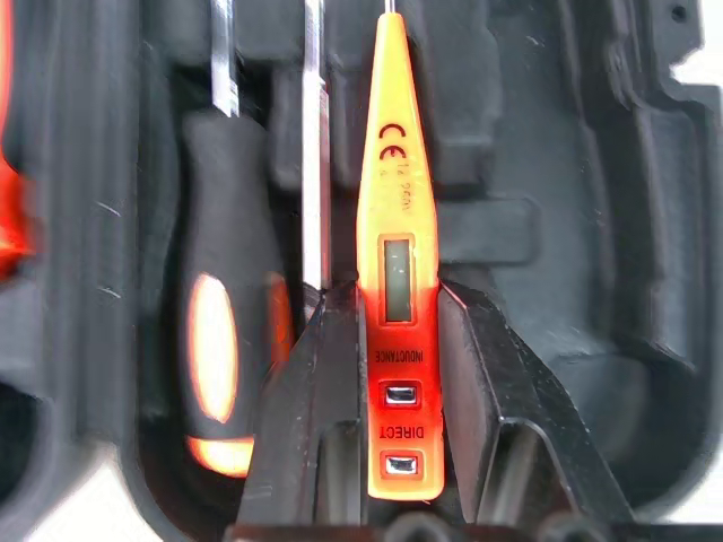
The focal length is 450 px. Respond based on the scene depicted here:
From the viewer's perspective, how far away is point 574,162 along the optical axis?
124mm

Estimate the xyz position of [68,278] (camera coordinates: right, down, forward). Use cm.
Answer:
(-6.0, 0.1, 9.1)

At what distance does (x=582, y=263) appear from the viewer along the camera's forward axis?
12.1 centimetres

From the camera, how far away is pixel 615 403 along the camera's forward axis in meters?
0.113

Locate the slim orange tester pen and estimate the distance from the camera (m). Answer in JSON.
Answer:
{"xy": [392, 282], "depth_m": 0.091}

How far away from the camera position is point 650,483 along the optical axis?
0.101 m

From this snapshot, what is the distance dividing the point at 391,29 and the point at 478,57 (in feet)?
0.073

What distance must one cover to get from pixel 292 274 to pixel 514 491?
0.211 ft

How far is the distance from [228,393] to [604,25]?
0.426ft

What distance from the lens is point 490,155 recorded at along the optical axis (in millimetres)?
106

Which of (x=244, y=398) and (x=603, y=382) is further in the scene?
(x=603, y=382)

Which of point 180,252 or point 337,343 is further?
point 180,252

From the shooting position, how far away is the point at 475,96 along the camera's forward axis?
0.105 metres

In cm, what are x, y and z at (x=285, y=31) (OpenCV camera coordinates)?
(-1.8, -5.8, 10.6)

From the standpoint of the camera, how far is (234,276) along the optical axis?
0.096 metres

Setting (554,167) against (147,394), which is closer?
(147,394)

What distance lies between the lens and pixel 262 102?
4.25 inches
